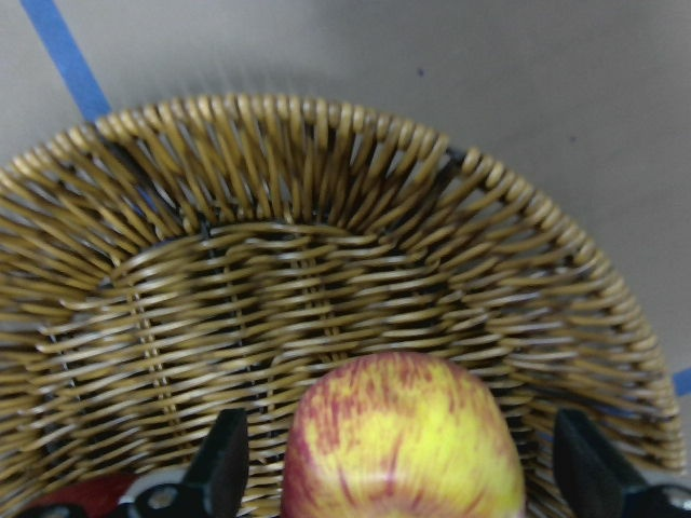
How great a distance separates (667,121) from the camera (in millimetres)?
174

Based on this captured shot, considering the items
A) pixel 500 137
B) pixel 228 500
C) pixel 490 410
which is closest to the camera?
pixel 228 500

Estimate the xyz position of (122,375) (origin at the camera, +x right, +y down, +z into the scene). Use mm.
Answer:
(-88, 44, 189)

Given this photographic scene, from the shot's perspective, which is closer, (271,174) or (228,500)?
(228,500)

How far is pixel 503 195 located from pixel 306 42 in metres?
0.082

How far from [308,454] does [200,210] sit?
90 mm

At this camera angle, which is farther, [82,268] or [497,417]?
[82,268]

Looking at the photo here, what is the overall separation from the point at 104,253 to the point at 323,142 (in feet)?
0.298

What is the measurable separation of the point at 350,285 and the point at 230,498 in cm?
8.1

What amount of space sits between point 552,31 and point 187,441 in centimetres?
19.7

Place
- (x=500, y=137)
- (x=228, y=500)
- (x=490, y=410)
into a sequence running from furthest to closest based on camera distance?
(x=500, y=137) → (x=490, y=410) → (x=228, y=500)

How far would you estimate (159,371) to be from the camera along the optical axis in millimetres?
188

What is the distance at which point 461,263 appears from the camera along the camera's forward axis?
0.571ft

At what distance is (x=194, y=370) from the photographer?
0.186m

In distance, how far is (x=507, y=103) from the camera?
0.560 feet

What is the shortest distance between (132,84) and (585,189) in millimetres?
161

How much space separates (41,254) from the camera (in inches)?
6.74

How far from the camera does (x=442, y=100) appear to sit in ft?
0.558

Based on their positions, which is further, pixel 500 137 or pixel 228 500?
pixel 500 137

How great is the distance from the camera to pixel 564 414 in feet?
0.434

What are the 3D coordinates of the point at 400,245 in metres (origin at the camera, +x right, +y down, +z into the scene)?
(0.016, -0.005, 0.178)

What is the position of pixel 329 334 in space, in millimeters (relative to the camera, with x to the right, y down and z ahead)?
(-9, 28, 185)

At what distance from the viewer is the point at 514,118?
0.564 ft
